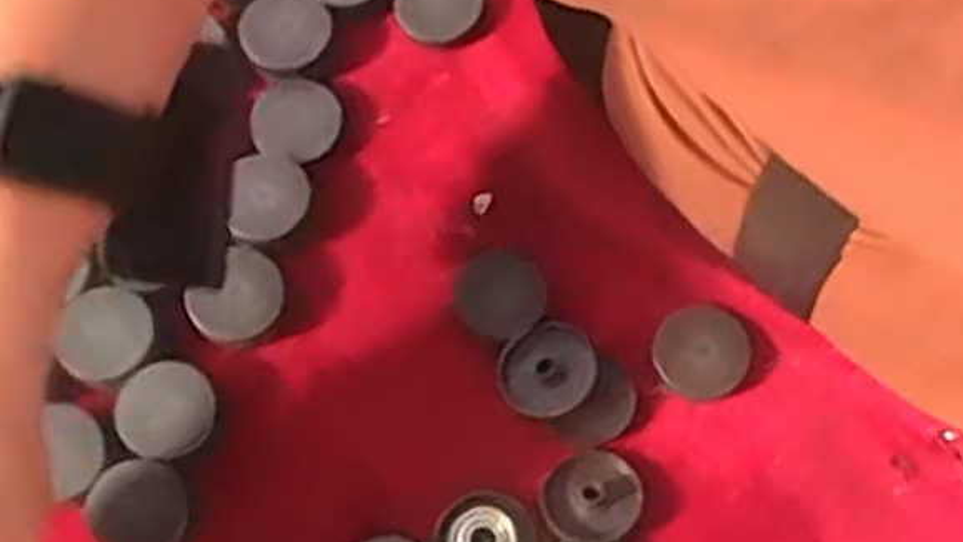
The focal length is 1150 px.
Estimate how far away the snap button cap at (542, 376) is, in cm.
39.1
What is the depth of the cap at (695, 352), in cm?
39.5
